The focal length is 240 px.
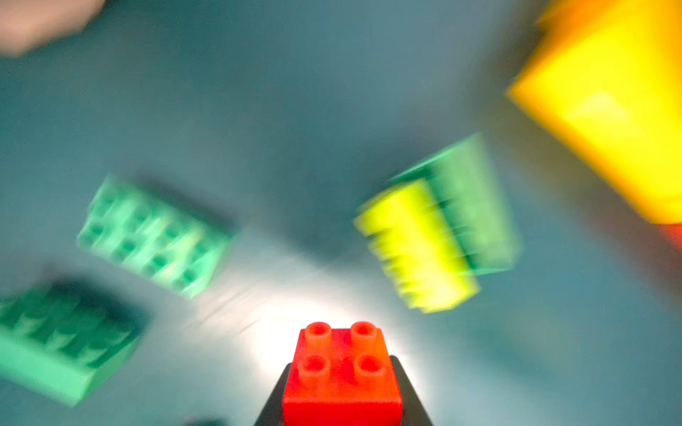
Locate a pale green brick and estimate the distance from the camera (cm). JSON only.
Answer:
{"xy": [151, 236], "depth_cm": 12.5}

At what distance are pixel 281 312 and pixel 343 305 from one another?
4.1cm

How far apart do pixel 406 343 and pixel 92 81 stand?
239 millimetres

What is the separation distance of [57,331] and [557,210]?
30.7 cm

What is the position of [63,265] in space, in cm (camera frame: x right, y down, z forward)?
(-16.5, 2.2, 14.3)

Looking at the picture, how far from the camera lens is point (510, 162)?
152 mm

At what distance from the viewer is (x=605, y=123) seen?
10.6 cm

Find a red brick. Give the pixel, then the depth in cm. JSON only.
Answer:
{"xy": [341, 372], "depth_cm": 7.2}

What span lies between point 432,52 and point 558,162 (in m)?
0.105

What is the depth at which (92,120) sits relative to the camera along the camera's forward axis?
0.133 m

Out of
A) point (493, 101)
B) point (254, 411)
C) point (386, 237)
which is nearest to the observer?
point (386, 237)

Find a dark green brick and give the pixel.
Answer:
(474, 206)

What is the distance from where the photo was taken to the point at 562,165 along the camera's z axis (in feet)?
0.506

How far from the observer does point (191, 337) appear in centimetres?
15.5

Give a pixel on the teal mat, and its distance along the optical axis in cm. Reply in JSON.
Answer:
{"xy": [276, 110], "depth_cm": 13.9}

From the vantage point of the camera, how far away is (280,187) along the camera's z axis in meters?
0.145

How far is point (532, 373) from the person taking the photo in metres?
0.178

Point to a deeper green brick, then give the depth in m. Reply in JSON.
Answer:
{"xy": [62, 339], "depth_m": 0.127}

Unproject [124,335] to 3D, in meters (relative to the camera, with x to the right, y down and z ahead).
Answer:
(-0.131, 0.063, 0.146)

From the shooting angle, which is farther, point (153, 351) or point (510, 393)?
point (510, 393)

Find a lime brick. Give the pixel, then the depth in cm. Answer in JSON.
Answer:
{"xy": [416, 247], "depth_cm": 12.3}

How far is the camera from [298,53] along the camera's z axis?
135 millimetres
